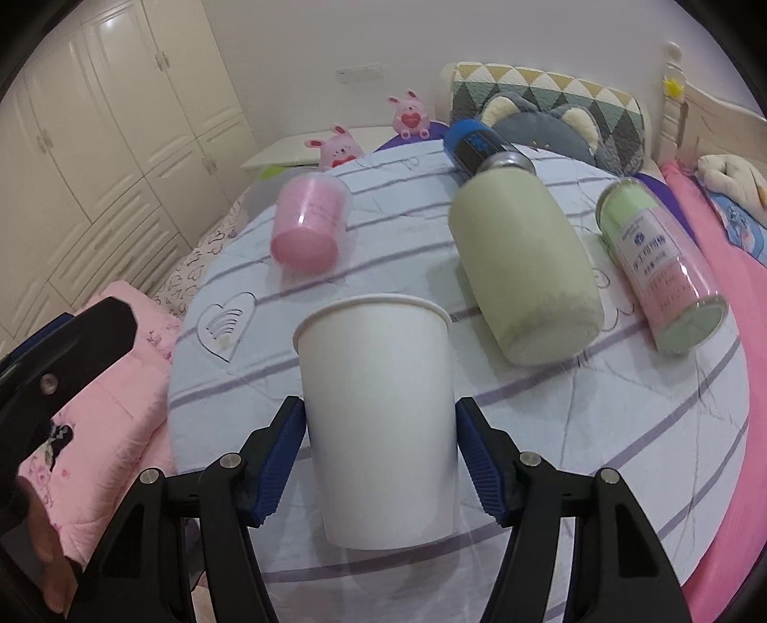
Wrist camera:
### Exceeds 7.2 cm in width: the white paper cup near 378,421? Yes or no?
No

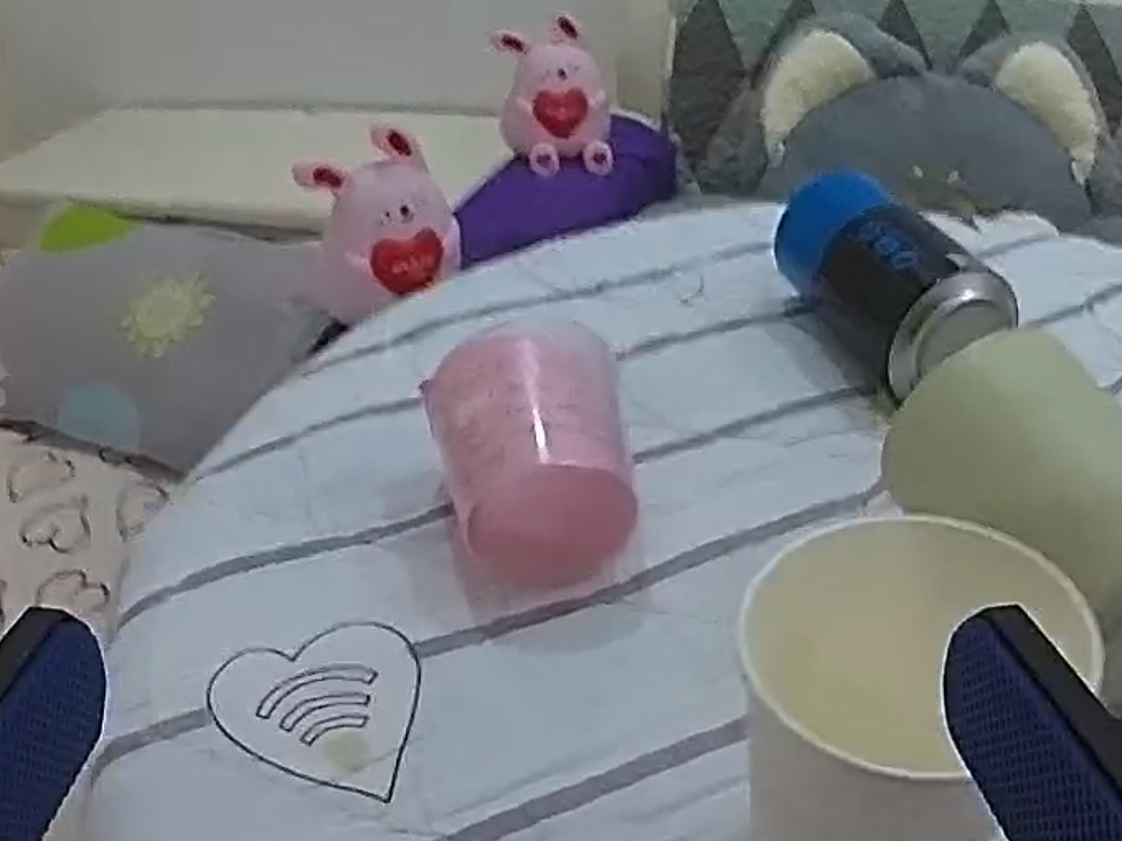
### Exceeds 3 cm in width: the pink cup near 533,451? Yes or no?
Yes

